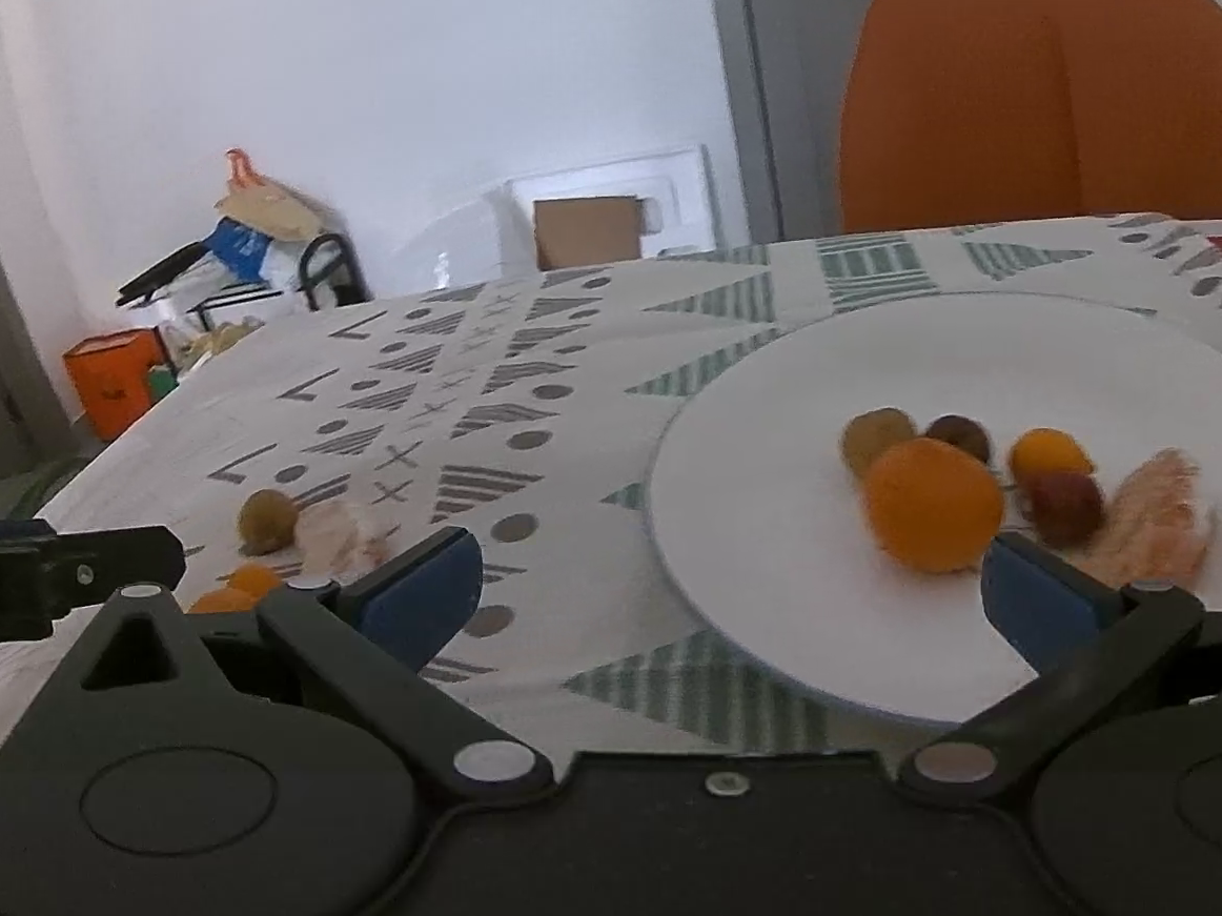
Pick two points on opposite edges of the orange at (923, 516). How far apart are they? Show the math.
Real size ≈ 3.7 cm
Edge pixels: (897, 560), (962, 451)
Apparent size = sqrt((962 - 897)^2 + (560 - 451)^2) = 127 px
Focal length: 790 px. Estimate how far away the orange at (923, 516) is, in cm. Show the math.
Distance = focal length * real size / apparent size = 790 * 3.7 / 127 = 23.0 cm
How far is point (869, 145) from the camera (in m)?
0.647
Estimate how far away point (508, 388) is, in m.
0.374
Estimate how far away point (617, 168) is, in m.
1.674
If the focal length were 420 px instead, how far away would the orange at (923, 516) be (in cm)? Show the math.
Distance = focal length * real size / apparent size = 420 * 3.7 / 127 = 12.2 cm
